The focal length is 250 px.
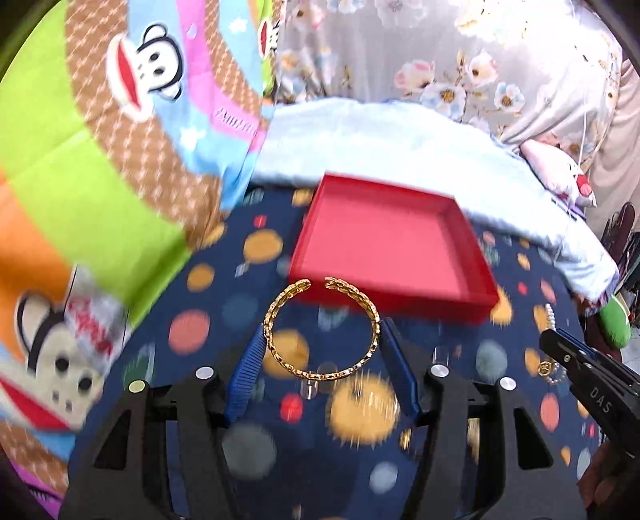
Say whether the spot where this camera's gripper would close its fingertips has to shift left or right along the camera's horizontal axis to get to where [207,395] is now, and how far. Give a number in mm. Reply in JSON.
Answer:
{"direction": "left", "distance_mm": 35}

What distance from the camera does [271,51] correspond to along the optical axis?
27.15 inches

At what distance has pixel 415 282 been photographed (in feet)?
0.99

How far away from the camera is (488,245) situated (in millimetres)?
378

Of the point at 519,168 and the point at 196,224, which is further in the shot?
the point at 519,168

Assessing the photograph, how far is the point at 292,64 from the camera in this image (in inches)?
34.01

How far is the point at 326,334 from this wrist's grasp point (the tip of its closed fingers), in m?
0.12

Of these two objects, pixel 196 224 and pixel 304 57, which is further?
pixel 304 57

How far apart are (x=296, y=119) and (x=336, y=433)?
31.90 inches

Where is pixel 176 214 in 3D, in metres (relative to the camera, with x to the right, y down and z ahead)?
(-0.203, -0.065, 0.302)

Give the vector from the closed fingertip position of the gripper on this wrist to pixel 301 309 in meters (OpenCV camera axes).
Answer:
(-0.020, 0.018, 0.133)

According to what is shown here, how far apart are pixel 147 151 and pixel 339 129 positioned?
53.1 centimetres

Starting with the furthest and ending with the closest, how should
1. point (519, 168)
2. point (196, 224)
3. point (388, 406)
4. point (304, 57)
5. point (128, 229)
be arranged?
point (304, 57)
point (519, 168)
point (196, 224)
point (128, 229)
point (388, 406)

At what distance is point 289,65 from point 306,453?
1277 millimetres

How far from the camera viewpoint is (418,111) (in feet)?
2.95

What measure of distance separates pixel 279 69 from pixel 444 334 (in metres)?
1.10

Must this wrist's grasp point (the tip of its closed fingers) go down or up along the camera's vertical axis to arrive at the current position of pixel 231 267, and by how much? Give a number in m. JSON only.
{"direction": "up", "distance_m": 0.026}

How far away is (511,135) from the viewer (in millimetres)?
814

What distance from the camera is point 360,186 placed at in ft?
1.34

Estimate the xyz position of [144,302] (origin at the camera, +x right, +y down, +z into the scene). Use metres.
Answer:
(-0.213, 0.051, 0.240)

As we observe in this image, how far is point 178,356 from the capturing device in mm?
208

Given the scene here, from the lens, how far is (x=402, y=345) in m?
0.09

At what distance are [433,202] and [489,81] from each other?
0.93 metres

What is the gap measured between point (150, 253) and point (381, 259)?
0.978ft

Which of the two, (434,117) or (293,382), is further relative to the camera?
(434,117)

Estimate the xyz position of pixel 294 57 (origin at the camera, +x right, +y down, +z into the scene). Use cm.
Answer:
(-11.8, -91.8, 83.3)

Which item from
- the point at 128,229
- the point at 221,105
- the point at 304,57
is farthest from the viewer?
the point at 304,57
